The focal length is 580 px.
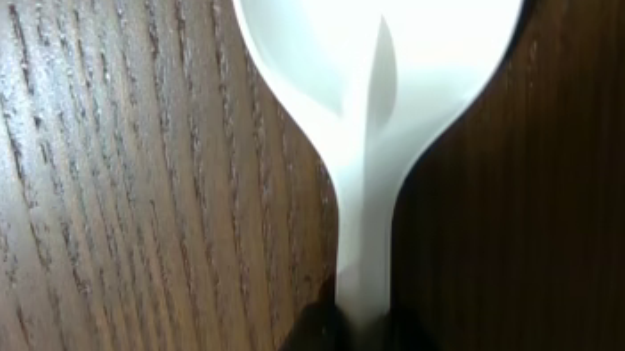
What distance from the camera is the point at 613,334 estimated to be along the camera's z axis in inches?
4.01

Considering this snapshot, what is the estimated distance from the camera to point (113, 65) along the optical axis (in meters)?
0.09

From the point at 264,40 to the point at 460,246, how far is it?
0.05 m

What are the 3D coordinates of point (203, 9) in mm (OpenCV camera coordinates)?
(-16, -24, 84)

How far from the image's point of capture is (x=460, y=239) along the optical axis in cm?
9.6

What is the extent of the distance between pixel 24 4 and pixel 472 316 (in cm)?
8.6

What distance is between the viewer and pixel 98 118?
89 millimetres

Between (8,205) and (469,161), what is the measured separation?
0.07 metres

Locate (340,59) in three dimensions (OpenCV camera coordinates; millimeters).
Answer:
(4, -17, 82)

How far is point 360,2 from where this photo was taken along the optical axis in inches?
3.15

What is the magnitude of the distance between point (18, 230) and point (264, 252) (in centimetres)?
3.9

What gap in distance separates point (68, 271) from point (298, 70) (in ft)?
0.17

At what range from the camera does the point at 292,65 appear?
3.25 inches

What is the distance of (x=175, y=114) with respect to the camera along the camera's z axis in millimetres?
89

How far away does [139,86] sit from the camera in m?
0.09

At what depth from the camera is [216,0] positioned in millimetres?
83

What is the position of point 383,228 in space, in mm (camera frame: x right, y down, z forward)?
(11, 8, 89)
